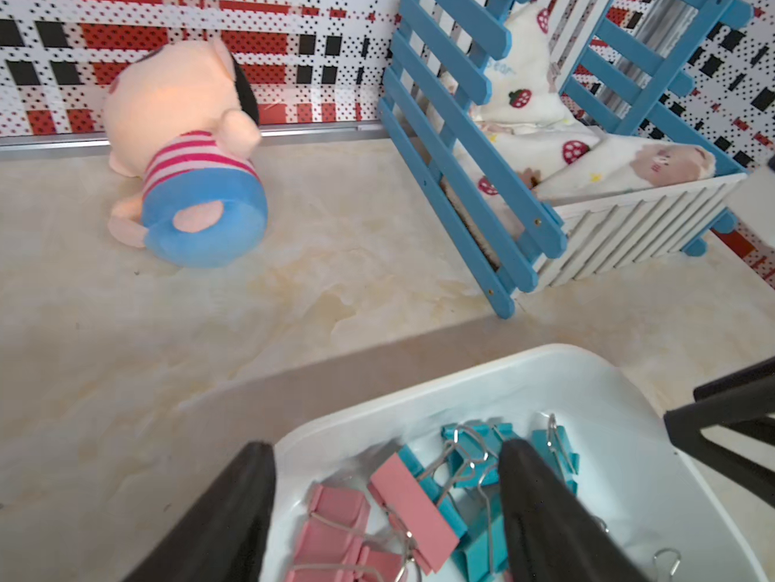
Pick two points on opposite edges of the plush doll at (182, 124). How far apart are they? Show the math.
Physical span ≈ 15.2 cm
Edges: (179, 42), (189, 266)
Span in the image = √((189 − 179)² + (266 − 42)²) = 224 px
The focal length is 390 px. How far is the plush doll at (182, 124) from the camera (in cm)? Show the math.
Depth = focal length × physical span / span in the image = 390 × 15.2 / 224 = 26.5 cm
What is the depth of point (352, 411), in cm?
19.8
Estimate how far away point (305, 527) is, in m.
0.210
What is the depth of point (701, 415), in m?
0.195
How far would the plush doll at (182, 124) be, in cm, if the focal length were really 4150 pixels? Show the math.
Depth = focal length × physical span / span in the image = 4150 × 15.2 / 224 = 281.6 cm
